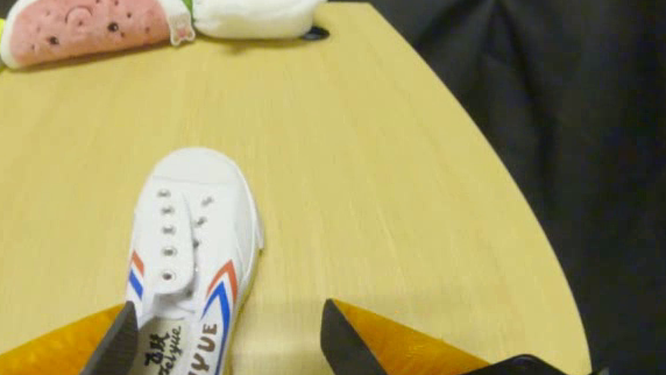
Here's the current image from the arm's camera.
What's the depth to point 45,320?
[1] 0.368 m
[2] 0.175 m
2
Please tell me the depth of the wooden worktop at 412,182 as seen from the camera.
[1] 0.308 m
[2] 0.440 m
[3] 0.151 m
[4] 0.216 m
1
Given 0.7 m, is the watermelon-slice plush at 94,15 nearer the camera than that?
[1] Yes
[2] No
1
